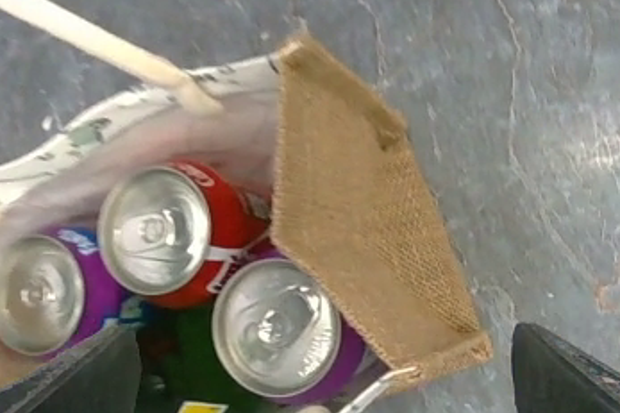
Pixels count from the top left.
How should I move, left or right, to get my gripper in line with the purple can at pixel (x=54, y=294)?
Easy: left.
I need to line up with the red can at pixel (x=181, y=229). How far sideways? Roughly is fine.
From here, 6 cm to the left.
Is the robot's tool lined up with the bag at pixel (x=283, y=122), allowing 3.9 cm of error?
yes
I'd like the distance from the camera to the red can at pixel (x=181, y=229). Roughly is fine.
It's 29 cm away.
